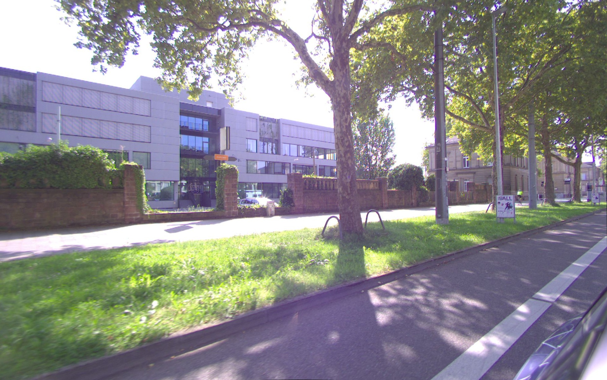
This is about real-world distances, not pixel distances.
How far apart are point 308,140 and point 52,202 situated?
56895mm

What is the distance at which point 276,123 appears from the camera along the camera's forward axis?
61672 millimetres

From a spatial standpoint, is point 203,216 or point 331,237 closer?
point 331,237

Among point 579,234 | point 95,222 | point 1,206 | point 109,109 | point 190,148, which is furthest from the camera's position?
point 190,148

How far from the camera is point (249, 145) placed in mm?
59170

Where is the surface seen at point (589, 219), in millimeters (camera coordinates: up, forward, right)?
(-1545, 15253, 14085)

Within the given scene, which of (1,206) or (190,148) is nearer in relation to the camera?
(1,206)

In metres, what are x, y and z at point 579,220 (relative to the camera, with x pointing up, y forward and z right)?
(-1.54, 14.61, 13.05)

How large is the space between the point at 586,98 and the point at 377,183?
47.6 ft

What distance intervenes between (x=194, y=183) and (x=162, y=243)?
156 ft

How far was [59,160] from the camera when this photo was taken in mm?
11970

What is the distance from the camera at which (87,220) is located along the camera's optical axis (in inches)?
494

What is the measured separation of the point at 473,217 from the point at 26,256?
16.3 meters

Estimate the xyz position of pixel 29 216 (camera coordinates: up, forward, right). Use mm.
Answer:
(-1038, 11416, -9810)

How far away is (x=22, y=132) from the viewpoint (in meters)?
37.0

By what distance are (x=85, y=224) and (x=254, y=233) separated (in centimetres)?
754

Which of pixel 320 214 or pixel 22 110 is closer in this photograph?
pixel 320 214

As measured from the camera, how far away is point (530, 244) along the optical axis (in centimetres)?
813

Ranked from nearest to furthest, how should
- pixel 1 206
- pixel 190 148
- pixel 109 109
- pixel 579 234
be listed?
pixel 579 234
pixel 1 206
pixel 109 109
pixel 190 148

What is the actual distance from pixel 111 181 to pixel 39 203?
2510 mm

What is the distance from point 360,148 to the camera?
45.0 m

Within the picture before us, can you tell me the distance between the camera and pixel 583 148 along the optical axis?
3689 cm

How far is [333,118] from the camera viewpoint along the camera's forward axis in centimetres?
889
